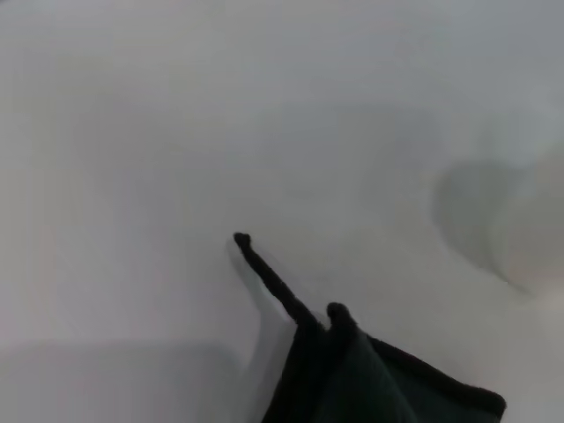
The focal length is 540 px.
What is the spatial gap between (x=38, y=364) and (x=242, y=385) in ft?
0.261

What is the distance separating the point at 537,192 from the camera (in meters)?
0.299

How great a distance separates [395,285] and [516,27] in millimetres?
227

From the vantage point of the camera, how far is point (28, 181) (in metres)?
0.247

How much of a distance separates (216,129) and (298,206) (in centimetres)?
6.0

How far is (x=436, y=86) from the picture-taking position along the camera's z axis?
1.074 feet

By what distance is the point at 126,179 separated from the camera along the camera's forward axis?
256 millimetres

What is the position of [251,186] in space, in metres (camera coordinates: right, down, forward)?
(-0.012, -0.014, 0.267)

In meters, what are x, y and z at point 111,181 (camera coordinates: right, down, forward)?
(-0.078, -0.015, 0.254)

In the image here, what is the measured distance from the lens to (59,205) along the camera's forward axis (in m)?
0.243

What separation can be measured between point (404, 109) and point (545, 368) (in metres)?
0.155

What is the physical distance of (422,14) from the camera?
1.180ft

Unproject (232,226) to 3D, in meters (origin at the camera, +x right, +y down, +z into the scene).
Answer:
(-0.021, 0.006, 0.254)

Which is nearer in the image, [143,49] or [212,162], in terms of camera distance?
[212,162]

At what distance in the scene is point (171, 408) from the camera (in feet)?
0.688

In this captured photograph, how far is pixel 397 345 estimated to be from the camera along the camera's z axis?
0.787 feet

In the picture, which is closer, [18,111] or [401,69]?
[18,111]

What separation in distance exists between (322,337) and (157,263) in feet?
0.259

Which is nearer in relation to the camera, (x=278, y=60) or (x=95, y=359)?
(x=95, y=359)

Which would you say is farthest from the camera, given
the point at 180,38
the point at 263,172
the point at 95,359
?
the point at 180,38

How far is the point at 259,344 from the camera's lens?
22.9 cm

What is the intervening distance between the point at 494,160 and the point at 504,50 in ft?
0.316

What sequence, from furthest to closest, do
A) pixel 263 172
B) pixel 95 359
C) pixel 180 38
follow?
pixel 180 38
pixel 263 172
pixel 95 359
